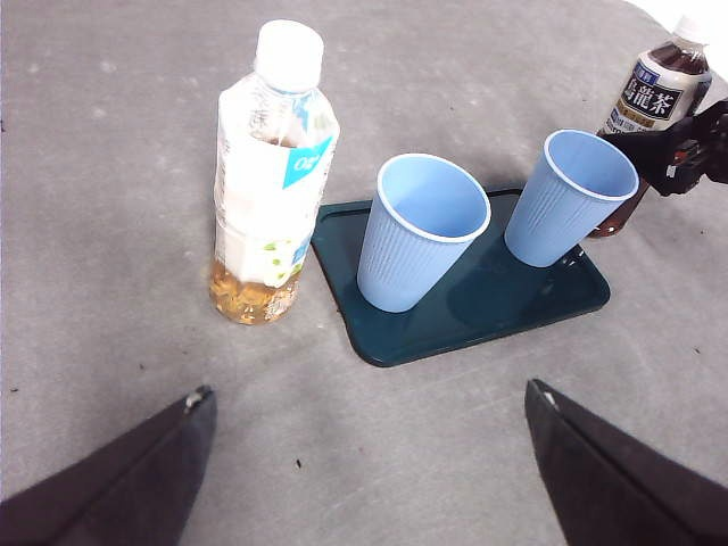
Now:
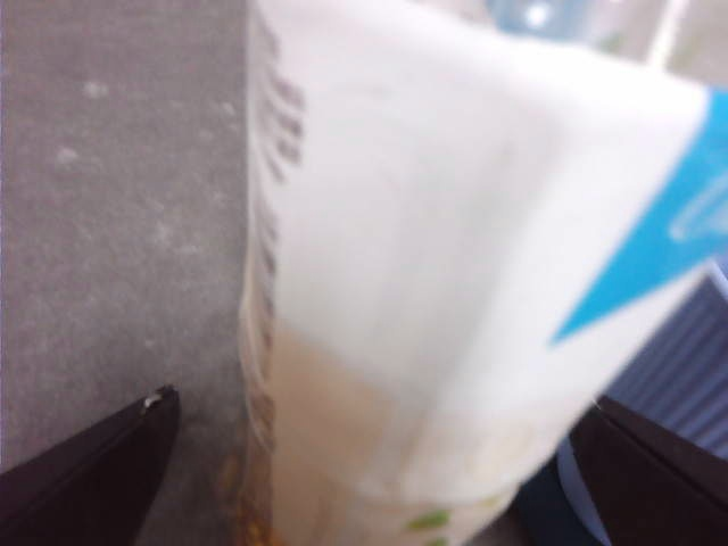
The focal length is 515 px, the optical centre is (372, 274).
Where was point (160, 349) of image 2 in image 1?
[168, 220]
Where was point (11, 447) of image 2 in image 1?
[105, 257]
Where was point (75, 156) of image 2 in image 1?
[104, 112]
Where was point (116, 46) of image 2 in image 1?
[114, 29]
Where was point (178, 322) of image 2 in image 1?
[175, 207]
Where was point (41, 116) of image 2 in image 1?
[77, 84]
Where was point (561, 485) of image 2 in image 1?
[357, 282]
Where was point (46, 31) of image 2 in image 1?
[64, 17]
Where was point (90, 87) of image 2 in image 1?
[103, 62]
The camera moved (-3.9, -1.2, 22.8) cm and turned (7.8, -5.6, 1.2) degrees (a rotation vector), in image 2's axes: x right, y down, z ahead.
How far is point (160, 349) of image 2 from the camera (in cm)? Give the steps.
In image 1: (168, 220)
Lens distortion: small
With the camera's turn undone = (168, 220) rotated by (-7.8, 5.6, -1.2) degrees = (225, 295)
Disparity in x = 225 − 160 = 65 px
Pixels from centre = 225 − 372 = -147 px
Depth = (focal length × move right − pixels from centre × move ahead) / disparity = (515 × (-3.9) − (-147) × 22.8) / 65 = (-2008.5 − (-3351.6)) / 65 = 1343.1 / 65 = 20.7 cm
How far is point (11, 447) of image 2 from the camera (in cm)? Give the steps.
In image 1: (105, 257)
Lens distortion: small
With the camera's turn undone = (105, 257) rotated by (-7.8, 5.6, -1.2) degrees = (165, 331)
Disparity in x = 165 − 11 = 154 px
Pixels from centre = 165 − 372 = -207 px
Depth = (focal length × move right − pixels from centre × move ahead) / disparity = (515 × (-3.9) − (-207) × 22.8) / 154 = (-2008.5 − (-4719.6)) / 154 = 2711.1 / 154 = 17.6 cm
